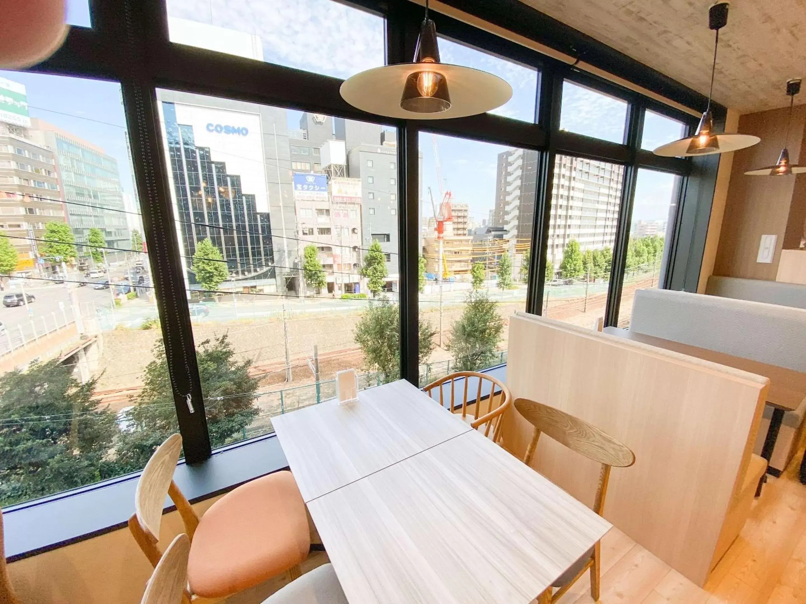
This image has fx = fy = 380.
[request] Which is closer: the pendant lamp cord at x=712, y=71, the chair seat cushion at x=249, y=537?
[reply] the chair seat cushion
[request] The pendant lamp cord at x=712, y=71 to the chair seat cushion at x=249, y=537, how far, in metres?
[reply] 3.310 m
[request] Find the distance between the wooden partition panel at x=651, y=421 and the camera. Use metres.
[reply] 1.507 m
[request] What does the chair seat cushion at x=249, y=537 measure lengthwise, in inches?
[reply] 19.2 in
